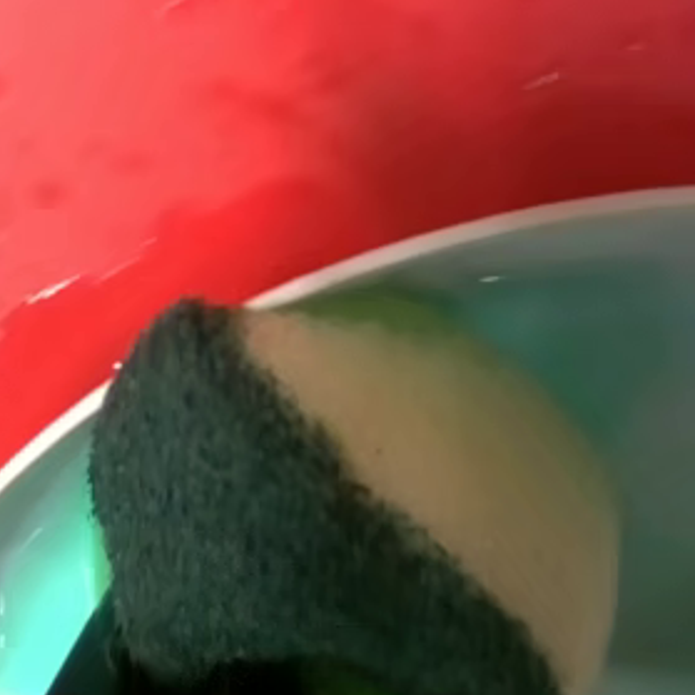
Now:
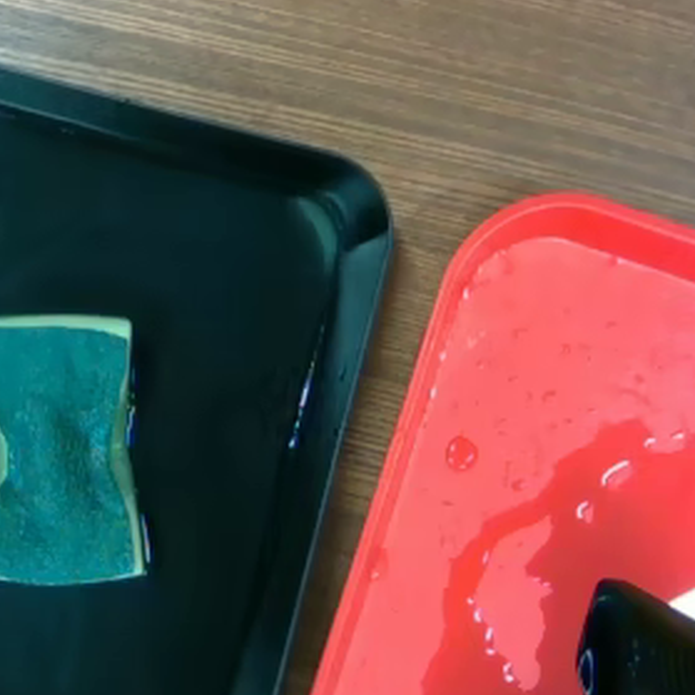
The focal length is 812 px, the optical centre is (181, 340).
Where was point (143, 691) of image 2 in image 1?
out of view
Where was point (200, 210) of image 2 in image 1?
out of view
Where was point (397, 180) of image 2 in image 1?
out of view
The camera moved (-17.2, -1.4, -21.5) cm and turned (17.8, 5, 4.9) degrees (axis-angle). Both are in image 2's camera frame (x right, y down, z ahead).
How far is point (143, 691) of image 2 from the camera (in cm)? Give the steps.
Same point in image 1: out of view, so can't triangulate
Estimated depth ~ 30.0 cm
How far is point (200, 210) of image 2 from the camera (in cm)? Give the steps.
Same point in image 1: out of view, so can't triangulate
Estimated depth ~ 29.7 cm
